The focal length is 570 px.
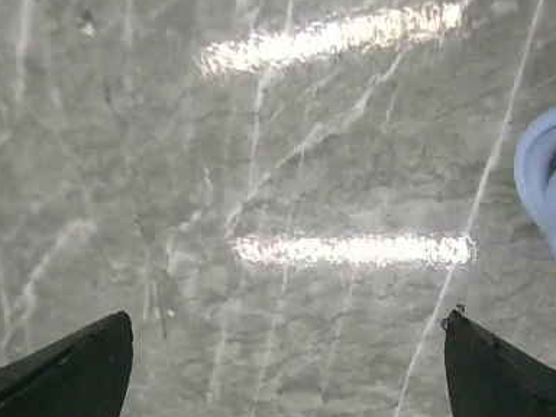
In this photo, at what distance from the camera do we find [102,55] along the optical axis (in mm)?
302

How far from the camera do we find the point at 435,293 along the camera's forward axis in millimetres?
249

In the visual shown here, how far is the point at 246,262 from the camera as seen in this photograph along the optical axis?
0.294 metres

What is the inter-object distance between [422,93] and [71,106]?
194 mm

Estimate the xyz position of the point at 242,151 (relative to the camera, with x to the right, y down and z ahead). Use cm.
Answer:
(-1.7, -2.7, 27.8)

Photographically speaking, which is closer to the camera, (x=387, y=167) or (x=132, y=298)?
(x=387, y=167)

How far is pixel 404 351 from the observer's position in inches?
10.39

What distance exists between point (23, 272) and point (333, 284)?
226 mm

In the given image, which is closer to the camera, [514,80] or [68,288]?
[514,80]

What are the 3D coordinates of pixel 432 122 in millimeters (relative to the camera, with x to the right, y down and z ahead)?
(62, -35, 231)

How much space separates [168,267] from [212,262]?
3.1cm

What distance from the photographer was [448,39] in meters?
0.220

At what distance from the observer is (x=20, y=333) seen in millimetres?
406

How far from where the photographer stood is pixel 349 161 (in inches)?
9.94

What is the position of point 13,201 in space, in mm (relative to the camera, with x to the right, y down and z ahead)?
(-167, -4, 369)

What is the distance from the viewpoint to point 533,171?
0.633 ft

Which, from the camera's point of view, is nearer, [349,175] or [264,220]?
[349,175]

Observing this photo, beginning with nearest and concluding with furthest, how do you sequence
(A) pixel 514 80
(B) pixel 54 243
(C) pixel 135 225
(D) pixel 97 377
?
(D) pixel 97 377
(A) pixel 514 80
(C) pixel 135 225
(B) pixel 54 243

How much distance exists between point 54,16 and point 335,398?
0.248 m

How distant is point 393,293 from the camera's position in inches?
10.20

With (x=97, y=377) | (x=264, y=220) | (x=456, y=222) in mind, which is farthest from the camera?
(x=264, y=220)

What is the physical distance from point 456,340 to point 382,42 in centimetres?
14.1

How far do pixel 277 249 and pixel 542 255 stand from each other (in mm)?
122
